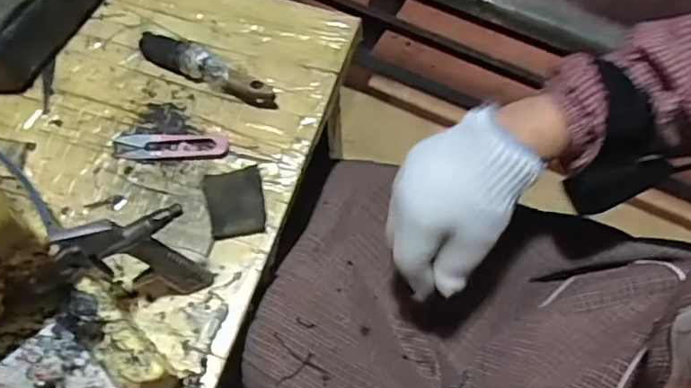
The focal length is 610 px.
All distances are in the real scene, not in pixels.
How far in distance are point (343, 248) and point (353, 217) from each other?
0.033m

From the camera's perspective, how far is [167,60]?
1.906 feet

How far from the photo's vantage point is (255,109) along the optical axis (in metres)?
0.567

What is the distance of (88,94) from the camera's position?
1.878 ft

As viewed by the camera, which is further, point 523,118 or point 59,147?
point 59,147

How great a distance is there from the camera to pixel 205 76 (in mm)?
568

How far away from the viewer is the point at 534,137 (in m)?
0.401

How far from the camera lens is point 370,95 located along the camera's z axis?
121.4cm

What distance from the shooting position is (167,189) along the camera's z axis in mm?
530

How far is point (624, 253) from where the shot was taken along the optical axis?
1.630ft

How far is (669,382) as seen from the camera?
0.277m

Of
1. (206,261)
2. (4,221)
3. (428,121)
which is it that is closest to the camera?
(4,221)

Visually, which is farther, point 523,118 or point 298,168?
point 298,168

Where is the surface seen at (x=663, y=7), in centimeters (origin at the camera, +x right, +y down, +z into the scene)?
(44.6, -26.1, 85.4)

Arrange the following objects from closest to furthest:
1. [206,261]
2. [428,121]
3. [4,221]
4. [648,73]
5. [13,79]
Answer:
[4,221] → [648,73] → [206,261] → [13,79] → [428,121]

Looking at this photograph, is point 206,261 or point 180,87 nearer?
point 206,261

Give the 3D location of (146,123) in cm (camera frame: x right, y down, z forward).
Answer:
(-18.1, -6.4, 55.8)

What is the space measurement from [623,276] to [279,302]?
0.901 feet

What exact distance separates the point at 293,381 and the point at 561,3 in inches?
25.87

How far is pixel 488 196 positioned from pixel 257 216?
0.670 feet

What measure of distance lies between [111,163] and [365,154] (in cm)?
69.3

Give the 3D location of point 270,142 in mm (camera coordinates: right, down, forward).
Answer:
(-68, -47, 552)

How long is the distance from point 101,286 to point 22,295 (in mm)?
54
